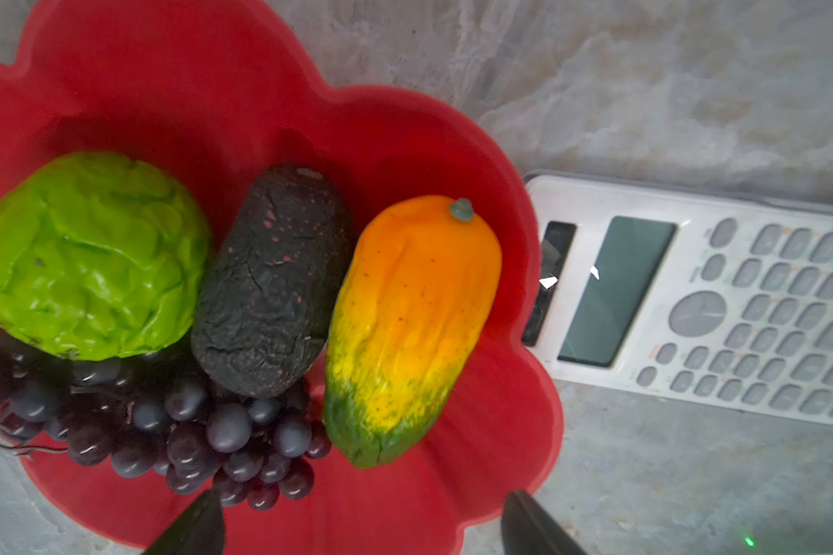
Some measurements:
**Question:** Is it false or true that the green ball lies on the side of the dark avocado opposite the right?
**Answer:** true

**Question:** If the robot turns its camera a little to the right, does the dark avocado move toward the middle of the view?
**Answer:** no

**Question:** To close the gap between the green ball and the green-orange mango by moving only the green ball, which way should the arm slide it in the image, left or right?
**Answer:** right

